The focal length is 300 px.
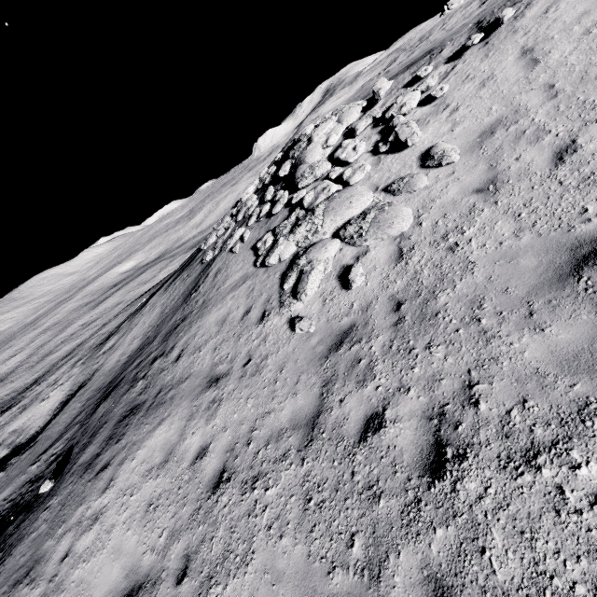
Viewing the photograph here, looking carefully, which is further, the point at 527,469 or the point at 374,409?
the point at 374,409

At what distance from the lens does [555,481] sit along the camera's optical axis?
2.99 meters

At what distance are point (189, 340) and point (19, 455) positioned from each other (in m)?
14.0

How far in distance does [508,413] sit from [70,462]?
13462mm

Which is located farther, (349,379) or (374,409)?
(349,379)

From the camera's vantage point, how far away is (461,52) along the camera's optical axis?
991 cm

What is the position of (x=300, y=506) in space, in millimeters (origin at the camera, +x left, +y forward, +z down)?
(-35, 4457, 3113)

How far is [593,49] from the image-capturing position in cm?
636

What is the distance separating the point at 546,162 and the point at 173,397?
10.6m

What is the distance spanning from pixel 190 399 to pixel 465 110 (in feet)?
35.4

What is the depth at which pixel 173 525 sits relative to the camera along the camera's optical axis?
5.74 metres

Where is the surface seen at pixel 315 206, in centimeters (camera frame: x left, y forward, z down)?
(-55, 947, -291)

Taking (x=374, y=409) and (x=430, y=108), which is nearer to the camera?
(x=374, y=409)

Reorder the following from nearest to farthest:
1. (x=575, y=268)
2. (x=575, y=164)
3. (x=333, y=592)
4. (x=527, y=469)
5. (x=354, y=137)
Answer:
(x=527, y=469) → (x=333, y=592) → (x=575, y=268) → (x=575, y=164) → (x=354, y=137)

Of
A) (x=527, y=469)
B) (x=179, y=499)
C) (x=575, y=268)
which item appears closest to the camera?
(x=527, y=469)

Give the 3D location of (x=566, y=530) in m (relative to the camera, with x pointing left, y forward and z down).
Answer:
(-2.47, 2.75, 2.14)

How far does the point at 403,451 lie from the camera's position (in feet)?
13.3

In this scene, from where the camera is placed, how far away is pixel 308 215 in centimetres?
949

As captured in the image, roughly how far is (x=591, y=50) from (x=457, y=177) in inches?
145

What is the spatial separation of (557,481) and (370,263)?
16.2 ft

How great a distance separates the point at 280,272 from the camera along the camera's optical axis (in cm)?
947

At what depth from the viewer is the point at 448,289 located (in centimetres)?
533

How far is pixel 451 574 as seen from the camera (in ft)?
9.95
